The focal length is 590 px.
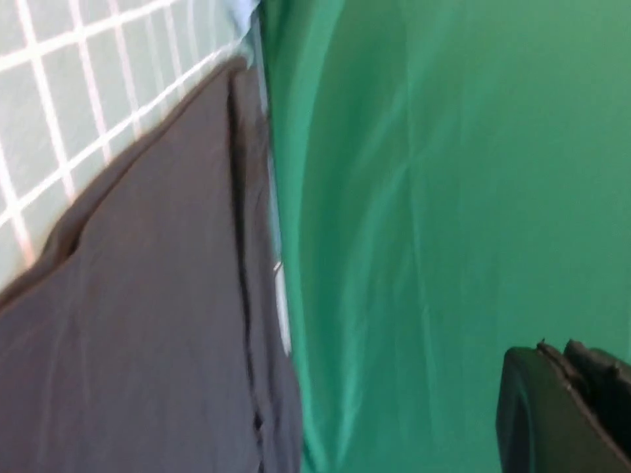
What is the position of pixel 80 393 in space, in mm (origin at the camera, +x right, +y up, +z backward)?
(-116, -78, -297)

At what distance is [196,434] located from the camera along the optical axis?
45.5 cm

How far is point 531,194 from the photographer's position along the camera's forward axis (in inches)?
25.58

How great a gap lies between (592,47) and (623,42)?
0.028 m

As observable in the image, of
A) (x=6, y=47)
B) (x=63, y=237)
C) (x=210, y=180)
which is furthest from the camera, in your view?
(x=210, y=180)

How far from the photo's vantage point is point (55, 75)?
0.273 metres

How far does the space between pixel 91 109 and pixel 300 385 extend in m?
0.538

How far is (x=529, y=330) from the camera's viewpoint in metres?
0.712

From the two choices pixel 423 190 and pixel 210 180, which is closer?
pixel 210 180

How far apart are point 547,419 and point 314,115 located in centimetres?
56.6

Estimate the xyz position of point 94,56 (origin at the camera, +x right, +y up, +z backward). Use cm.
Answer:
(-11.3, 9.2, -30.9)

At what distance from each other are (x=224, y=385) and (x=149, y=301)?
0.162 m

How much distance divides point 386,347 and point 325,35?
38.7 centimetres

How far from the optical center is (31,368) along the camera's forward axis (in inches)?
9.98

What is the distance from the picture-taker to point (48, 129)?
0.876ft

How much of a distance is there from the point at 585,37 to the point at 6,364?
0.572m

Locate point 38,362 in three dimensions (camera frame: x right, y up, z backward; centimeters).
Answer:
(-11.9, -5.5, -25.9)

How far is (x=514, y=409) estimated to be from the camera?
0.354 ft

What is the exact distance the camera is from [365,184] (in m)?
0.670

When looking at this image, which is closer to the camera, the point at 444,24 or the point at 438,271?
the point at 444,24

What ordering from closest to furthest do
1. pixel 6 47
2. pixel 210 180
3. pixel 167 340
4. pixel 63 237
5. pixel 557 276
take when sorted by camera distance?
1. pixel 6 47
2. pixel 63 237
3. pixel 167 340
4. pixel 210 180
5. pixel 557 276

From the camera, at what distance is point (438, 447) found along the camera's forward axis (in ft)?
2.624

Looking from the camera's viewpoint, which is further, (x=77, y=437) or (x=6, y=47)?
(x=77, y=437)
